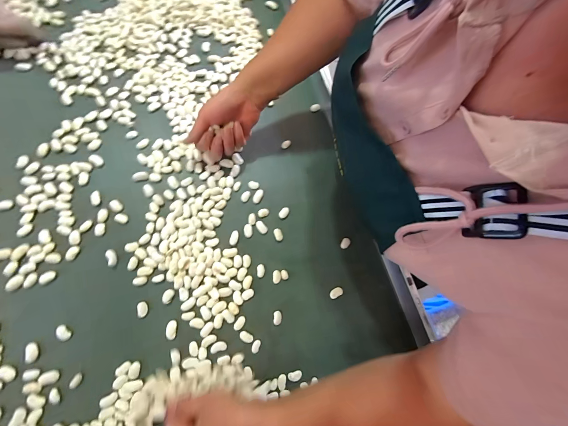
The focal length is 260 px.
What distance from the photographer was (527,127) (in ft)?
0.536

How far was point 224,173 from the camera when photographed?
458mm

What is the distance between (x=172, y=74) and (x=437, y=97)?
18.64 inches

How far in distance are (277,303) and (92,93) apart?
0.486 m

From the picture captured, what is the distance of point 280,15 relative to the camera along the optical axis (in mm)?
584

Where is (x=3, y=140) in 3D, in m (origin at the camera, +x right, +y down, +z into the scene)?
(-0.445, -0.115, 0.409)

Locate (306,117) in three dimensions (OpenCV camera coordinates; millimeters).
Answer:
(45, -194, 524)

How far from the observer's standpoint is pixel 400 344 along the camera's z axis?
40.9 cm

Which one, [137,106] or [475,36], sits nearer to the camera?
[475,36]

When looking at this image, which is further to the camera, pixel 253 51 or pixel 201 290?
pixel 253 51

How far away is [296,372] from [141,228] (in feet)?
1.083

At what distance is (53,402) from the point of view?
0.338m

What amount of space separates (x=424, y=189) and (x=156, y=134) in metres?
0.433

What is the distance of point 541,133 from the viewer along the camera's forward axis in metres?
0.158

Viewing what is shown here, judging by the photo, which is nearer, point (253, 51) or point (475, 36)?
point (475, 36)

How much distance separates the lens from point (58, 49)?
46.6 centimetres

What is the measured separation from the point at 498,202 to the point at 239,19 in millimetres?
600

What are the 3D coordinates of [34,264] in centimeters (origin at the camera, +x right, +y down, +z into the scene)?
(-35.7, 7.4, 37.1)

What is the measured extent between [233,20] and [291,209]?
0.429m

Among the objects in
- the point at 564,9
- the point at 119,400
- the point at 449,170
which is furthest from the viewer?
the point at 119,400

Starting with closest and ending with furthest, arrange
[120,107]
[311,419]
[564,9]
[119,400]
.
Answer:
[564,9] → [311,419] → [119,400] → [120,107]

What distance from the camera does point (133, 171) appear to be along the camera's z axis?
1.417ft

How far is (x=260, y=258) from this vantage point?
16.97 inches
